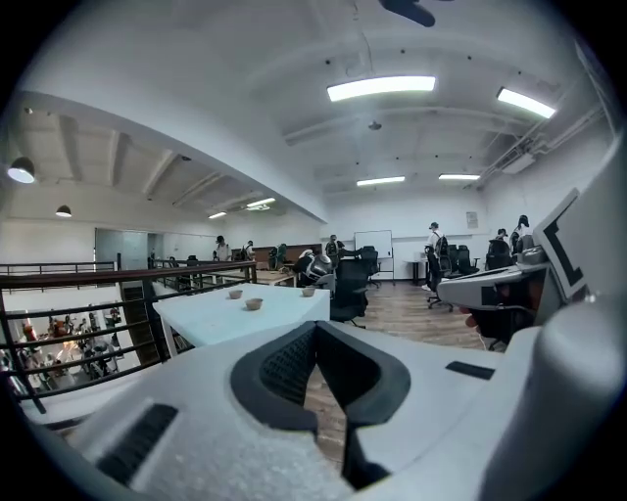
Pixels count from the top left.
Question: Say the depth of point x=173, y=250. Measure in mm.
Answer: About 4658 mm.

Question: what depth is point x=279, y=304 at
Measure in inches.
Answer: I'd say 36.2 in.

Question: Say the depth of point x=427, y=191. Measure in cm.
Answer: The depth is 391.9 cm.

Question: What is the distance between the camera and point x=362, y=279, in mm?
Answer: Maybe 1732 mm.

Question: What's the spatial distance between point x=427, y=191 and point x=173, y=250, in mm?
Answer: It comes to 9510 mm.

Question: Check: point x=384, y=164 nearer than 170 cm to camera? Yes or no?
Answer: no

